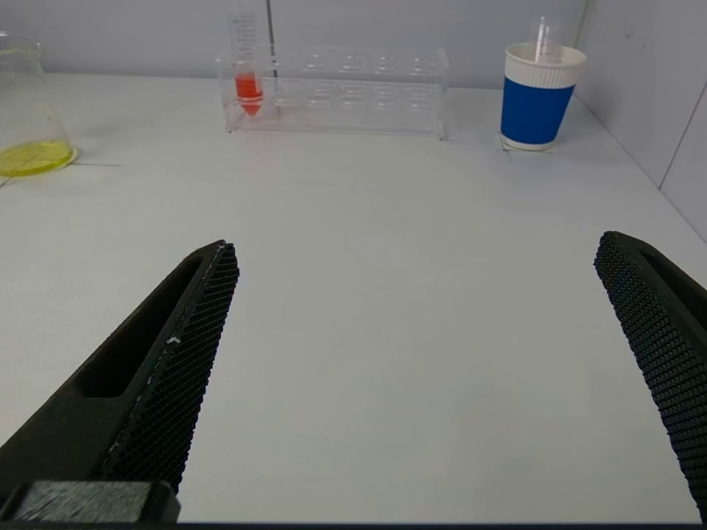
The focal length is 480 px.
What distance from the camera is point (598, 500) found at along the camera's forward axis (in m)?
0.21

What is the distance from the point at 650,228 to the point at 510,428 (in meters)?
0.25

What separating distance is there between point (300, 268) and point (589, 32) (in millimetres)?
522

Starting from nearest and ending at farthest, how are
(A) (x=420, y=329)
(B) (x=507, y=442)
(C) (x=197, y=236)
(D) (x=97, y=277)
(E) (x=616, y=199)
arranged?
(B) (x=507, y=442)
(A) (x=420, y=329)
(D) (x=97, y=277)
(C) (x=197, y=236)
(E) (x=616, y=199)

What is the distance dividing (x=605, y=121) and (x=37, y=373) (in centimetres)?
59.6

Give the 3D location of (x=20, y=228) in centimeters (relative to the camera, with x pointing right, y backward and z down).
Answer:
(-25.6, -38.2, -2.8)

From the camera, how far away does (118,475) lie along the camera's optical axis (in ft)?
0.23

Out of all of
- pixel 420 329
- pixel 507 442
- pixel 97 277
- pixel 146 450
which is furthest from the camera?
pixel 97 277

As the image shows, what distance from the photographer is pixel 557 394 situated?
0.832ft

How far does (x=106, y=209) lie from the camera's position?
0.40 m

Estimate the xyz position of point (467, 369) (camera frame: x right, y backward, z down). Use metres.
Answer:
(0.065, -0.268, 0.060)

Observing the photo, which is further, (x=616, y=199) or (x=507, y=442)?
(x=616, y=199)

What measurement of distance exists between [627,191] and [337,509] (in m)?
0.38

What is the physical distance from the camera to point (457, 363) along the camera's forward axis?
0.27m

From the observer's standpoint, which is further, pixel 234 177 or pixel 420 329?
pixel 234 177

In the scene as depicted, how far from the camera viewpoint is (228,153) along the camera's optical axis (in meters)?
0.49

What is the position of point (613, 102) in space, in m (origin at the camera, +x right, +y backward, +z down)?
(0.298, -0.533, -0.186)

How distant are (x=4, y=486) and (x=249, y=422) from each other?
0.19 meters

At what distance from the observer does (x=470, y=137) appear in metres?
0.52

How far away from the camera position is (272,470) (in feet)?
0.73

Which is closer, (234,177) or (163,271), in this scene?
(163,271)

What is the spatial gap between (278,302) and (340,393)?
0.273ft

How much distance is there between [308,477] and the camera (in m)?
0.22
